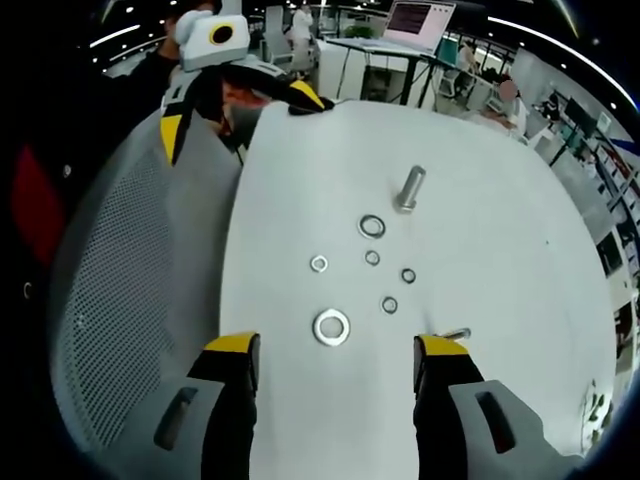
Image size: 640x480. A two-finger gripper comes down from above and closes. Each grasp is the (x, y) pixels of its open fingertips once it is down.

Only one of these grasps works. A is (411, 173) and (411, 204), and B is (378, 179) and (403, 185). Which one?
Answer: A

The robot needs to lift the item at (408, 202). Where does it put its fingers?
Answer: [[396, 181], [425, 196]]

